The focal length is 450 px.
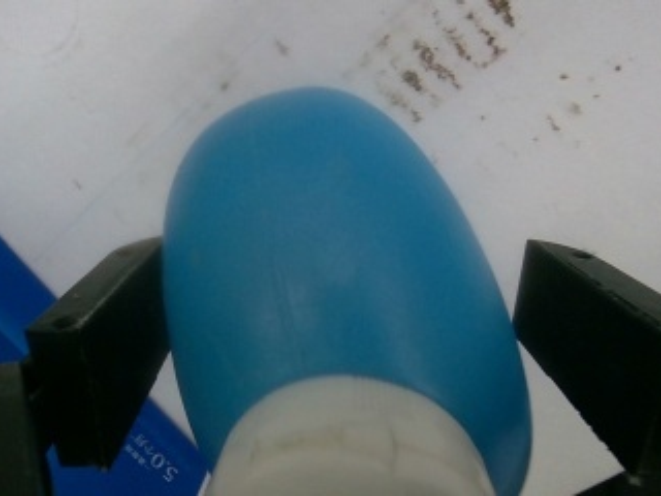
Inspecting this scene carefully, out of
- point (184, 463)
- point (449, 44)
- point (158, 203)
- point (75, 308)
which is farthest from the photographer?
point (184, 463)

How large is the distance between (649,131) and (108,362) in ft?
0.763

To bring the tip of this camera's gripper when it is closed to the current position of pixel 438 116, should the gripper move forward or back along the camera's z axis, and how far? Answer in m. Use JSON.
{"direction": "forward", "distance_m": 0.093}

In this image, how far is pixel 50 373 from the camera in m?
0.067

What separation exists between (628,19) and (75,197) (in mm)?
268

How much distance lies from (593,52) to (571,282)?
6.13 inches

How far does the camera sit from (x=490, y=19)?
0.195m

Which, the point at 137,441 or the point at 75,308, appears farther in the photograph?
the point at 137,441

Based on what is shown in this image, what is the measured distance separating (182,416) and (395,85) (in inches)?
8.50

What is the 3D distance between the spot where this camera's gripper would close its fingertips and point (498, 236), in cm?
13.4

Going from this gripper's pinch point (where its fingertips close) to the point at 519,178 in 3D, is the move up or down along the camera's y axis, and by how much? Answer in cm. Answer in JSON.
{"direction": "up", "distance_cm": 4.0}

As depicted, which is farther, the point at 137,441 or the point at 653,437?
the point at 137,441

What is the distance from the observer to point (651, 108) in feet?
0.666

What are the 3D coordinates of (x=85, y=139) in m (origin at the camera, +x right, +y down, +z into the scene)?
(-0.123, -0.055, 0.217)

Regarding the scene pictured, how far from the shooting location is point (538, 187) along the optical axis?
0.215 m

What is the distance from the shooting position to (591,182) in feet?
0.699

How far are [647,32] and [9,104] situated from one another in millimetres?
294

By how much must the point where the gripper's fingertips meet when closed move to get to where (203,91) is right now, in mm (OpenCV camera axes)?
(-62, -81, 94)

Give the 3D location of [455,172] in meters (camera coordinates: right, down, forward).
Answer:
(0.058, -0.035, 0.214)

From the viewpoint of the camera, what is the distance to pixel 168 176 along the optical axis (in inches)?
8.69

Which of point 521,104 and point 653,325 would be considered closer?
point 653,325

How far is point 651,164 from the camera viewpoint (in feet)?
0.687

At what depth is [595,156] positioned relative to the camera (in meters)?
0.209

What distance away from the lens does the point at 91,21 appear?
0.661 ft

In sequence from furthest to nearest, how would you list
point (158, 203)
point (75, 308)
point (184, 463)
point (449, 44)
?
1. point (184, 463)
2. point (158, 203)
3. point (449, 44)
4. point (75, 308)

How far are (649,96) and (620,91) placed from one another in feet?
0.040

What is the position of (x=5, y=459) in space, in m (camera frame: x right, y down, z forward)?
(-0.038, 0.025, 0.049)
